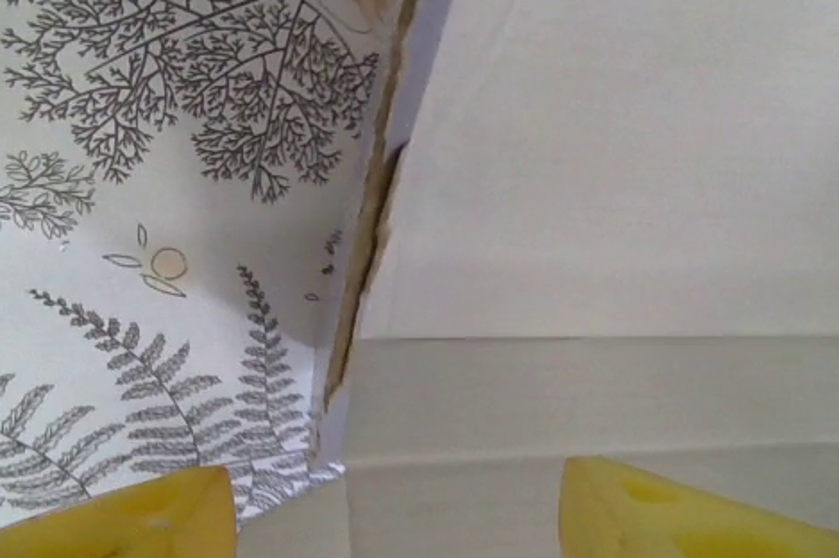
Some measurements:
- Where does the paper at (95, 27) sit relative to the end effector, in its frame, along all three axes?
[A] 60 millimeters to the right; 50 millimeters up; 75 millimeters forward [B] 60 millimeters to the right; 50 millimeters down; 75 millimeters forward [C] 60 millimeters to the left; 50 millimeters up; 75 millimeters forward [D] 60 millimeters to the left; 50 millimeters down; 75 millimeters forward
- C
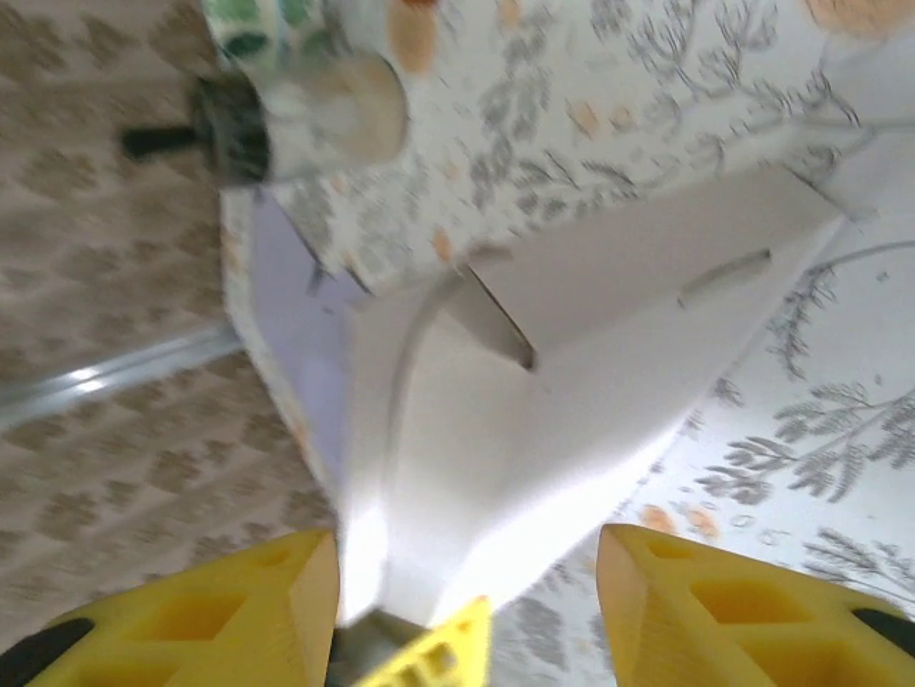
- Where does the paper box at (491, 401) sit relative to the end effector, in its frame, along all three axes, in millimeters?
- 6 millimeters to the right; 8 millimeters up; 36 millimeters forward
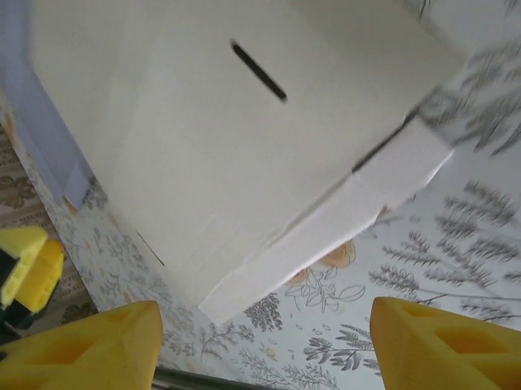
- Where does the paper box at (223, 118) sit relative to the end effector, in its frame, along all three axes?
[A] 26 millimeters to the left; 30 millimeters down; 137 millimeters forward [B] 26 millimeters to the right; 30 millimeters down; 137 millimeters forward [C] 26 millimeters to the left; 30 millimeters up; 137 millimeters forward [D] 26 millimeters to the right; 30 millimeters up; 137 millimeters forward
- C
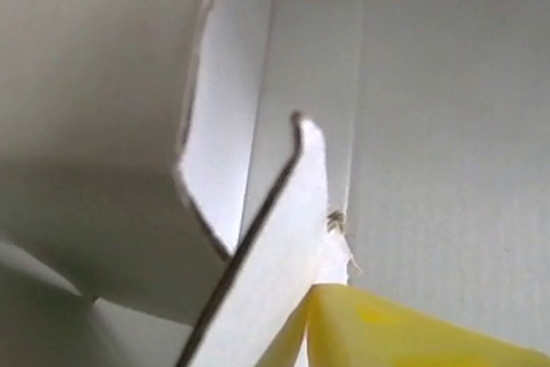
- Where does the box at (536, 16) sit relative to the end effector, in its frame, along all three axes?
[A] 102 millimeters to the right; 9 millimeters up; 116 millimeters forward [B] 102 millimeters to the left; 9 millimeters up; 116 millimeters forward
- A
